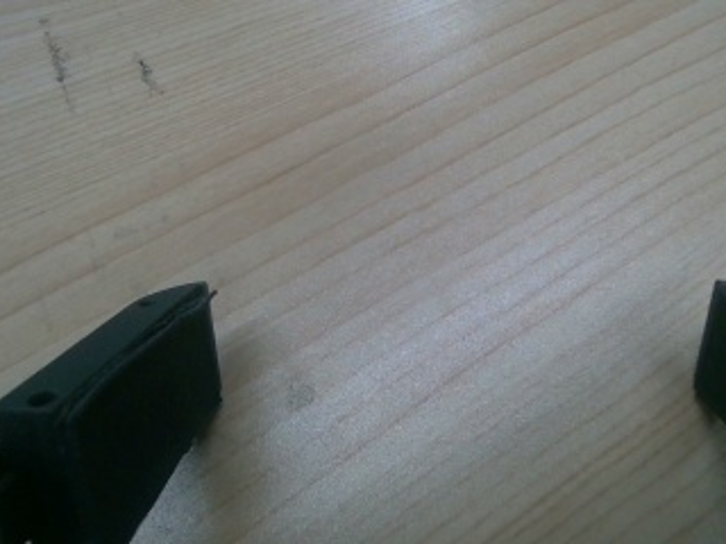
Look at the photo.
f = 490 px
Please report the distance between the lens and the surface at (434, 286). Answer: 106 mm
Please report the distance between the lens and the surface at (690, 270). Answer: 102 mm
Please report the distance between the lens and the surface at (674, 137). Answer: 118 mm
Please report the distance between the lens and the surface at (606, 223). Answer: 109 mm
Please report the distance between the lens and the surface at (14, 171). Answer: 129 mm
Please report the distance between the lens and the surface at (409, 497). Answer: 88 mm
